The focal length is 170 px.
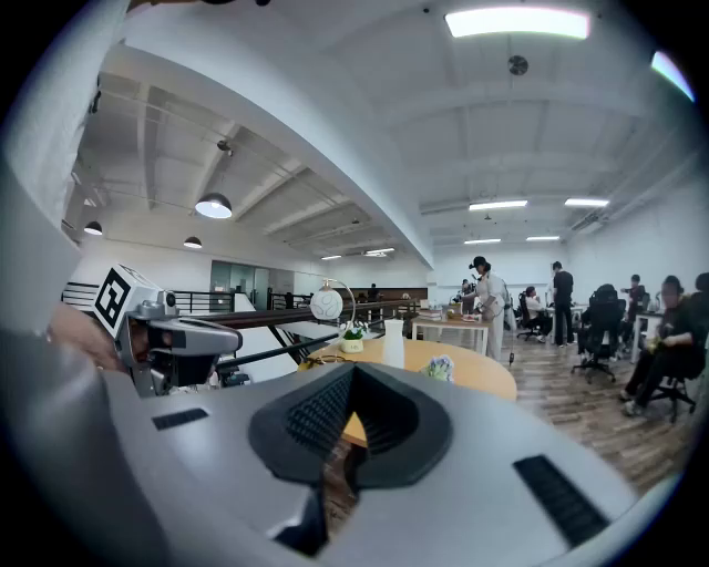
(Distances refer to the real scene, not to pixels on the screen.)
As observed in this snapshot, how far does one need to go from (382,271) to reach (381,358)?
5.432m

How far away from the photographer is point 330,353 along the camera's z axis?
843 mm

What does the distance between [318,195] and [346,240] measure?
2.446m

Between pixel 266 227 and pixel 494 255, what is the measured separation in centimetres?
805.6

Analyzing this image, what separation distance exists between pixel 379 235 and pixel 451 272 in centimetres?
286.4

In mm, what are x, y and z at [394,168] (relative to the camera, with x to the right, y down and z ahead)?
(689, -1972, 2508)

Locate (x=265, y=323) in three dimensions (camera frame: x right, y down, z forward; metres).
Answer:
(-0.419, 0.192, 0.712)

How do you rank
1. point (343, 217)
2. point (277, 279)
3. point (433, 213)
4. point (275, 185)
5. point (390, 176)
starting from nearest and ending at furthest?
point (390, 176)
point (275, 185)
point (433, 213)
point (343, 217)
point (277, 279)

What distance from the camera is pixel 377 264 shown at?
20.227 ft

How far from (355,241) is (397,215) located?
377.7 cm

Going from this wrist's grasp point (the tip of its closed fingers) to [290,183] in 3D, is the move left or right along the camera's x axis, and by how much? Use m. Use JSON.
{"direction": "left", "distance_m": 1.427}

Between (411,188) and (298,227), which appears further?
(298,227)

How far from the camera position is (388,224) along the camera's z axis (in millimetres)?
2267

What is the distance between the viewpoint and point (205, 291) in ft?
14.447

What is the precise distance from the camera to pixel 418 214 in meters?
3.754

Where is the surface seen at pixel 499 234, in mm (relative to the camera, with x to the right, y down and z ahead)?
(4485, -1521, 4128)

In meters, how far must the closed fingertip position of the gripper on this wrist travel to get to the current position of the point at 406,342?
1.093

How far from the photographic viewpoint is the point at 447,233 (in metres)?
4.987

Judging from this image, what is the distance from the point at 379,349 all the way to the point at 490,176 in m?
3.828

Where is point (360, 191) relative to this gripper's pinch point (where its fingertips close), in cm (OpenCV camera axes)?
(6.2, -96.6, 142.2)

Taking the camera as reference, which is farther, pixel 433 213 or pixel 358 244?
pixel 358 244

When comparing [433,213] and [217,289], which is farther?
[217,289]

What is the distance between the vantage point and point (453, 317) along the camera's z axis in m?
2.138

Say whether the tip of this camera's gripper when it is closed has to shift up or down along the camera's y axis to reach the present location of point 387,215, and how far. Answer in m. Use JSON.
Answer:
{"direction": "up", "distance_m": 0.916}

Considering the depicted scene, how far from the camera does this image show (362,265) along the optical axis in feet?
20.558

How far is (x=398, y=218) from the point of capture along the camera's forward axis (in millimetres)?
2398

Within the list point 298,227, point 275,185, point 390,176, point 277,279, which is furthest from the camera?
point 277,279
